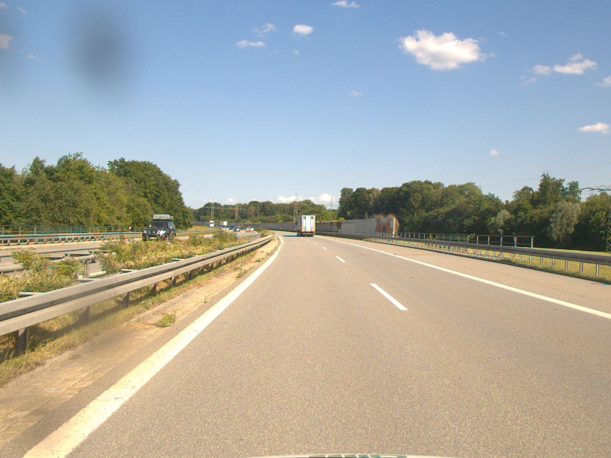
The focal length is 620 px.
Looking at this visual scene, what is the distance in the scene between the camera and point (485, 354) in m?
7.61

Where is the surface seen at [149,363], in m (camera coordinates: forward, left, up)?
(7.20, 1.81, -1.48)

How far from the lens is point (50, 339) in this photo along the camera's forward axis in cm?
776

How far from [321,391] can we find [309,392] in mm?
219

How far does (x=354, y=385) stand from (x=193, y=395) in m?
1.55

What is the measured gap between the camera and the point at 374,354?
7.55 m

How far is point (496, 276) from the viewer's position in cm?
2038

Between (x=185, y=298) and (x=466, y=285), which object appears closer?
(x=185, y=298)

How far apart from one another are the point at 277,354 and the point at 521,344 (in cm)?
330

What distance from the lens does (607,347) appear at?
26.2 ft

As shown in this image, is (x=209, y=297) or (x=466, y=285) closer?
(x=209, y=297)

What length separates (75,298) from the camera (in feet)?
25.3

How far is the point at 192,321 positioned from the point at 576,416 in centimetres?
664

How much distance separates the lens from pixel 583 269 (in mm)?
22347

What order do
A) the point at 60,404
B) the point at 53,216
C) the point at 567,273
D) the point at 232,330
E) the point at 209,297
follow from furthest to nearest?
the point at 53,216, the point at 567,273, the point at 209,297, the point at 232,330, the point at 60,404

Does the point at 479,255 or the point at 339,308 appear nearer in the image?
the point at 339,308

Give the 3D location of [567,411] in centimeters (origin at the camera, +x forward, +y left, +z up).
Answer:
(521, -224, -149)

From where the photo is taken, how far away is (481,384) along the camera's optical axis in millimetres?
6154

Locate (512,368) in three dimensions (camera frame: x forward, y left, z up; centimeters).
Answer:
(674, -228, -147)

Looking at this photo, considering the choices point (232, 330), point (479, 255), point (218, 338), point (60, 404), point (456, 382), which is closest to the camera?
point (60, 404)

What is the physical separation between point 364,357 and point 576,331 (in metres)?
4.00

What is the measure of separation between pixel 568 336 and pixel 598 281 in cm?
1065

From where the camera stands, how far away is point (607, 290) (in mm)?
15560
